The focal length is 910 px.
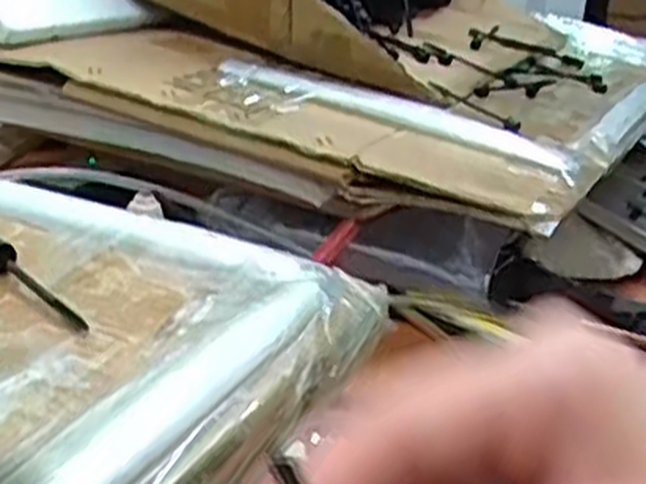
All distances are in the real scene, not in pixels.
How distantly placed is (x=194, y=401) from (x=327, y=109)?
500mm

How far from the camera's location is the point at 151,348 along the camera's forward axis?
359 mm

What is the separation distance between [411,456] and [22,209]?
0.365 metres

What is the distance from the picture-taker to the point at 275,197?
0.782m

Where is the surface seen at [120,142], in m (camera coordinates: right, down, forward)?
(-0.191, -0.094, 0.853)

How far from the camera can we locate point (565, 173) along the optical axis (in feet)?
2.351

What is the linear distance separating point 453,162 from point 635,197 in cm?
28.9

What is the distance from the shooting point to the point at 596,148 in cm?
78.4

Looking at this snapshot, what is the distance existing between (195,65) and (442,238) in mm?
288

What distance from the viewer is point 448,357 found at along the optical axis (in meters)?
0.176

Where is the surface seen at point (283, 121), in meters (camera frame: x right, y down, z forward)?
(-0.032, -0.098, 0.745)

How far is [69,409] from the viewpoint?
317 millimetres

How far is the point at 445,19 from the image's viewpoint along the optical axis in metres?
1.135

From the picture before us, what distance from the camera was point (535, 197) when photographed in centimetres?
66.5

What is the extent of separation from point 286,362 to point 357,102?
0.469m

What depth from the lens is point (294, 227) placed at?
30.33 inches

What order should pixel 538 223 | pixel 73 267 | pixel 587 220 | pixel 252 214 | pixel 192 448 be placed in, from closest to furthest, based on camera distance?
1. pixel 192 448
2. pixel 73 267
3. pixel 538 223
4. pixel 252 214
5. pixel 587 220

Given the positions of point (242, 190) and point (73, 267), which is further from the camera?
point (242, 190)

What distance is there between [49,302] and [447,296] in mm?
399

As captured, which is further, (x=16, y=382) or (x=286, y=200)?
(x=286, y=200)

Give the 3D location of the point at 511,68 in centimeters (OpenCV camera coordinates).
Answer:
(20.8, -19.2, 101.2)

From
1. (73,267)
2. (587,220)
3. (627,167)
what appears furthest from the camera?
(627,167)

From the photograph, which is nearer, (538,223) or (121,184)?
(538,223)
